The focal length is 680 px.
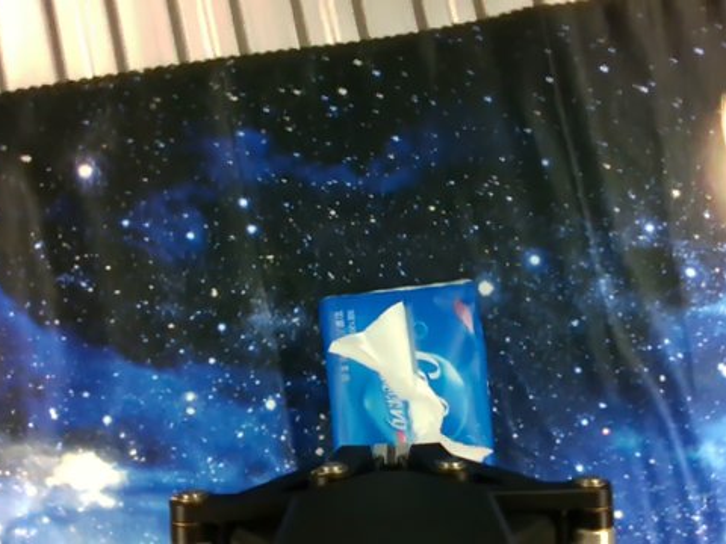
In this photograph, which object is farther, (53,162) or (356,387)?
(53,162)

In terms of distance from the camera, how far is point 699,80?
1.471 feet

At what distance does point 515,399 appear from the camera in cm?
43.5

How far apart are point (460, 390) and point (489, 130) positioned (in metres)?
0.175

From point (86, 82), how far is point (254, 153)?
11.7 centimetres

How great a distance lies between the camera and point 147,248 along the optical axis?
1.464 feet

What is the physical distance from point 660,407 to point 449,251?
0.168 metres

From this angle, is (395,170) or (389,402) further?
(395,170)

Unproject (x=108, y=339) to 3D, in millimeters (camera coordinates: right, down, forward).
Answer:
(-161, 43, 443)

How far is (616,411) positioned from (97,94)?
0.393 meters

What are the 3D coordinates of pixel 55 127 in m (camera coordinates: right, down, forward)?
(-0.197, -0.093, 0.452)

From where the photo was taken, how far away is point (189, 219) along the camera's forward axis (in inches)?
17.60

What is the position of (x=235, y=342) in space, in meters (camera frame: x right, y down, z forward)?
(-0.082, 0.045, 0.441)

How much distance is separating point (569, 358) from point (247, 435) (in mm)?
213

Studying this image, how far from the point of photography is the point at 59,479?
43.7 cm

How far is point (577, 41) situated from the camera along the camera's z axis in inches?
17.78

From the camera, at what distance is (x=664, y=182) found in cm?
44.4

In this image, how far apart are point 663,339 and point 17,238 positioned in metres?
0.420

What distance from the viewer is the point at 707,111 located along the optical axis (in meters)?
0.447

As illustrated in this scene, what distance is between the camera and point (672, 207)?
0.442 meters
